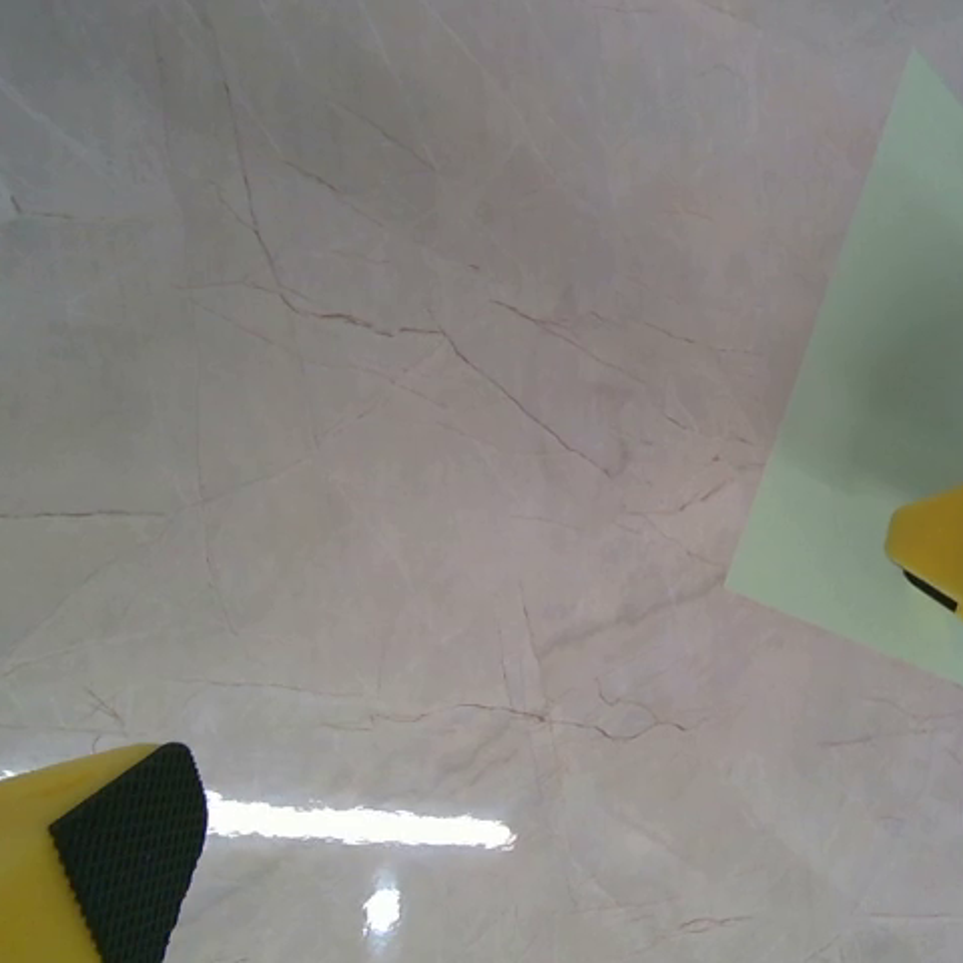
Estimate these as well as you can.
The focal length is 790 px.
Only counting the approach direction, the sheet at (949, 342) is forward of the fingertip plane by 8.4 in.
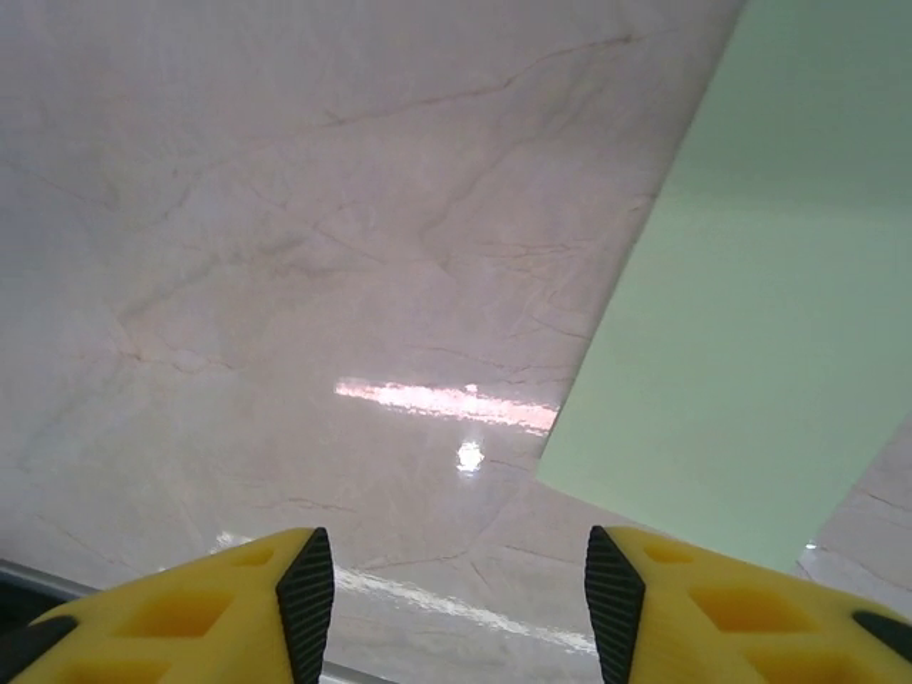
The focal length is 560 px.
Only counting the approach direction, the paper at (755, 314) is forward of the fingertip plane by 3.7 in.
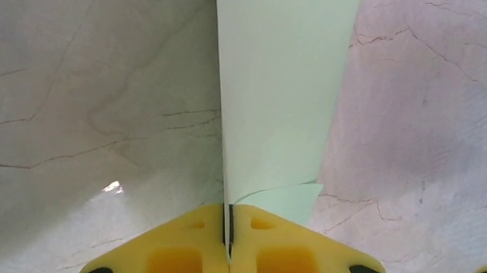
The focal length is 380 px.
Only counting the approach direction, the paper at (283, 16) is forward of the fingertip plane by 2.2 in.
